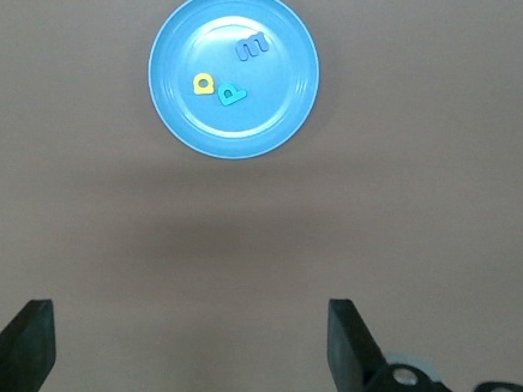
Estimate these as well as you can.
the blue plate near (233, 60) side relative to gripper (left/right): right
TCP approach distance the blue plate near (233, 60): 40.0 cm
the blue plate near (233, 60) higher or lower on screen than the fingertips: higher
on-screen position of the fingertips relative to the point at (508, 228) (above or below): below
